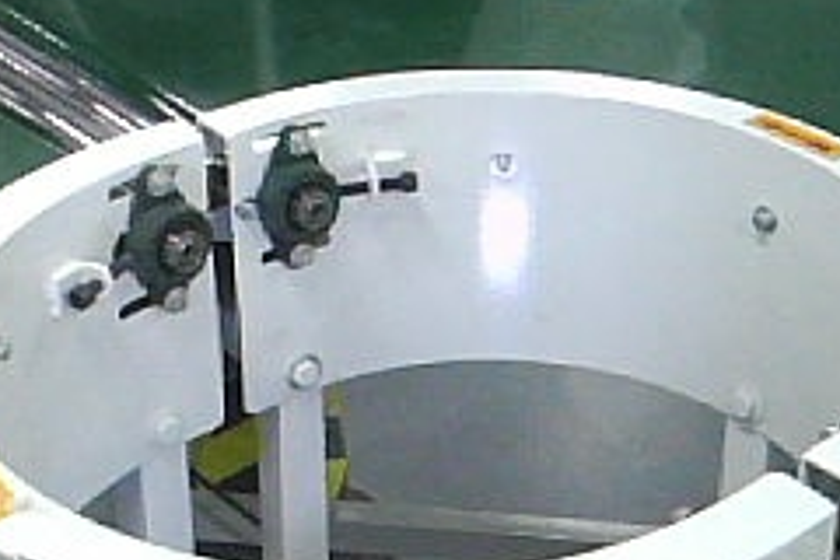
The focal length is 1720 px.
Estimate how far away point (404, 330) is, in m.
1.320
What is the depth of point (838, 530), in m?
0.799
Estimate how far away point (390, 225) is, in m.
1.271
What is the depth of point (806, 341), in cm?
117.4
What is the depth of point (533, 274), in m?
1.300
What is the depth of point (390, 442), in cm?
228.9
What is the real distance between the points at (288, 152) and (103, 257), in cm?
16.0
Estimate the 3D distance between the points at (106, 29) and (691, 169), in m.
0.534
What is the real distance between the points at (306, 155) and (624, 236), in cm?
24.1
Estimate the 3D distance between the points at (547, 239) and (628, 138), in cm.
10.6
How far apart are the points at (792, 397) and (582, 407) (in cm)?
123.2
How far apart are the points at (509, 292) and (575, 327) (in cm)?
5.8
